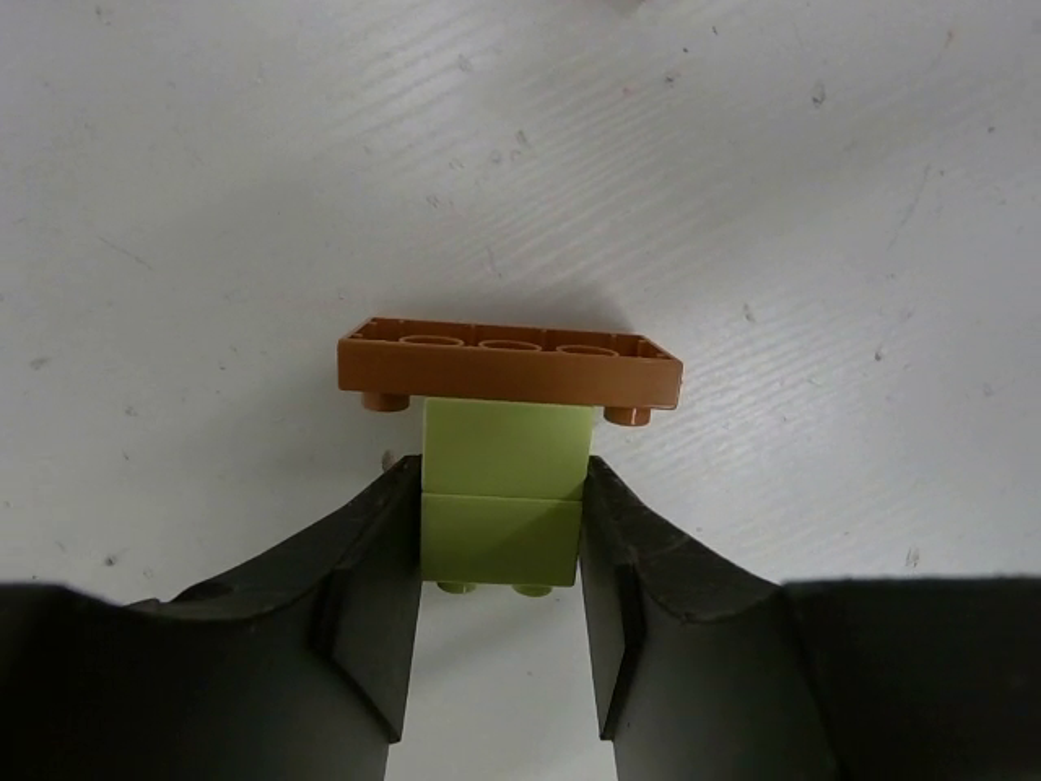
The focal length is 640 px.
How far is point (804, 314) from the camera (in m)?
0.154
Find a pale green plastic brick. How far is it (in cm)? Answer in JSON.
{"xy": [485, 448], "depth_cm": 12.1}
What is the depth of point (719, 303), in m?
0.151
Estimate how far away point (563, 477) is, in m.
0.122
